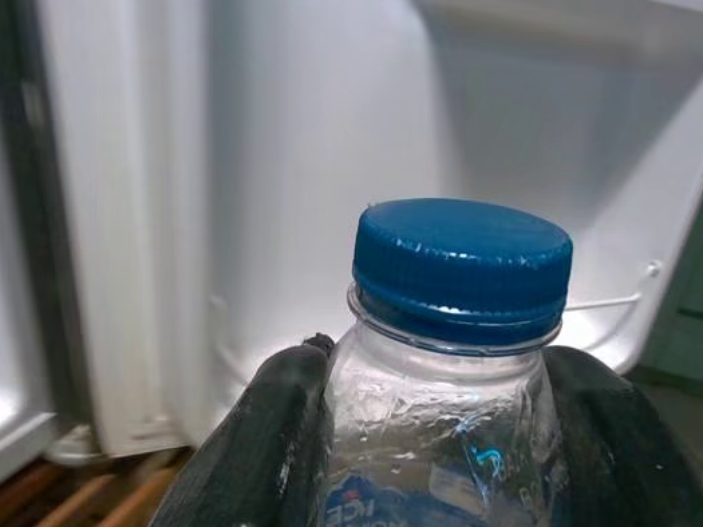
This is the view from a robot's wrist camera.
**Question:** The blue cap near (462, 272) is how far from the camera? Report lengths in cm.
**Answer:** about 6.7 centimeters

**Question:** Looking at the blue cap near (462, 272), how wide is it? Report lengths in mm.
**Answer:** about 29 millimeters

